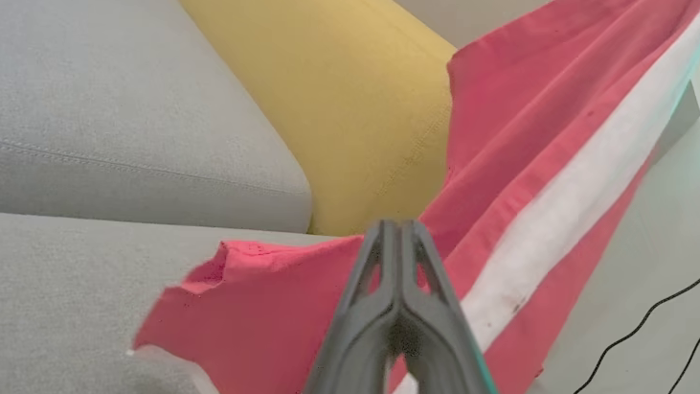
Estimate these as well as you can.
**What is the distance between the camera and the point at (419,113)? In centimetres, please. A rough figure will do.**
The estimated depth of the point at (419,113) from the camera is 81 cm.

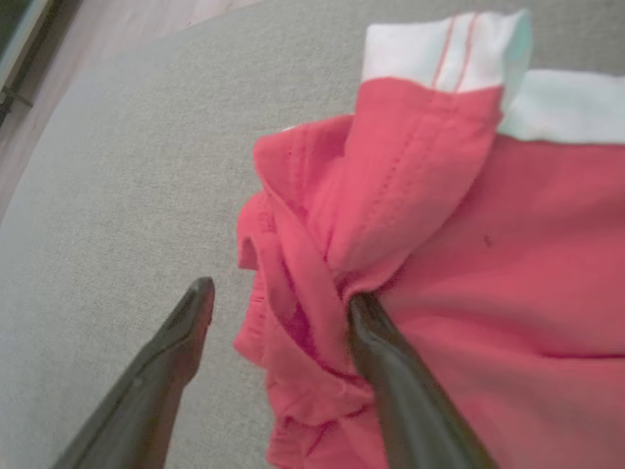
**What is the distance between the camera and the point at (64,57)? In centimetres, please. A rough figure will do.**
The estimated depth of the point at (64,57) from the camera is 161 cm.

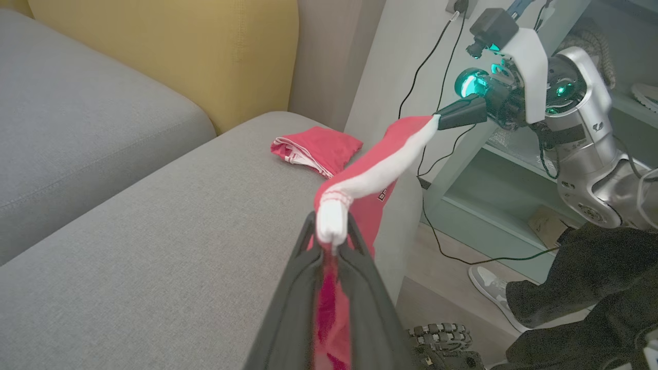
**What is the distance between the camera and the point at (203,259)? In centimetres, please. A rough figure will do.**
The estimated depth of the point at (203,259) from the camera is 37 cm.

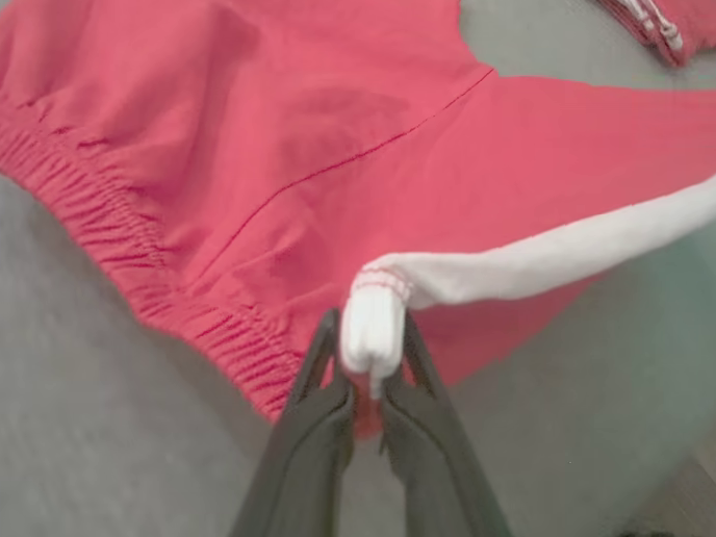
**What is the distance between the camera and the point at (44,250)? In centimetres, please. A rough figure will do.**
The estimated depth of the point at (44,250) from the camera is 17 cm.

